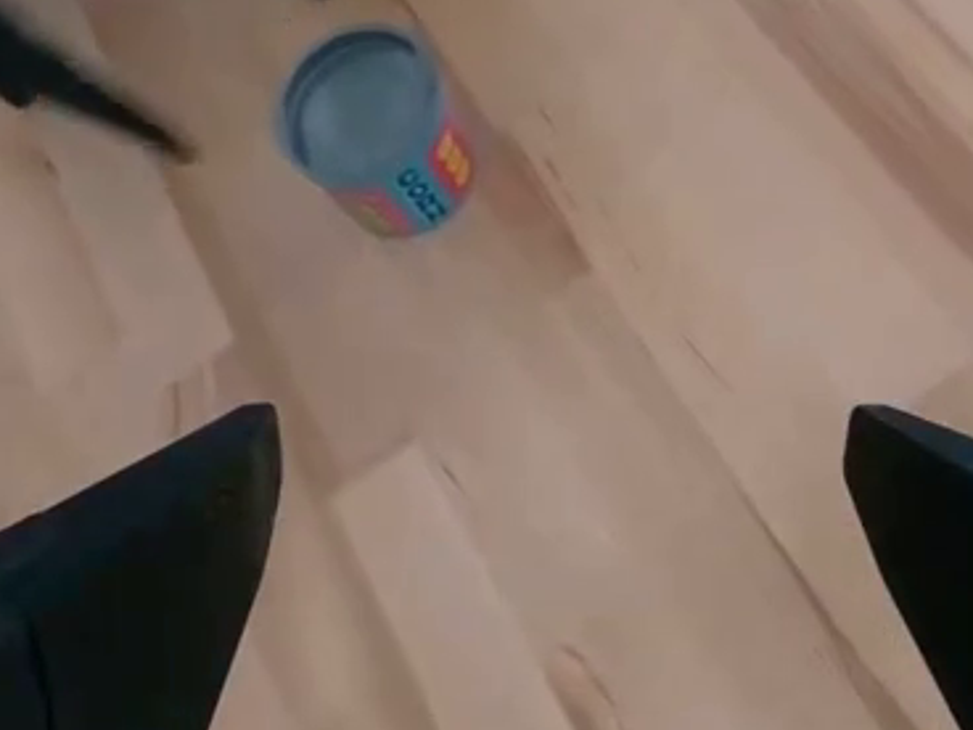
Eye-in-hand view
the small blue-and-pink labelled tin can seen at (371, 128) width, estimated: 80 millimeters.
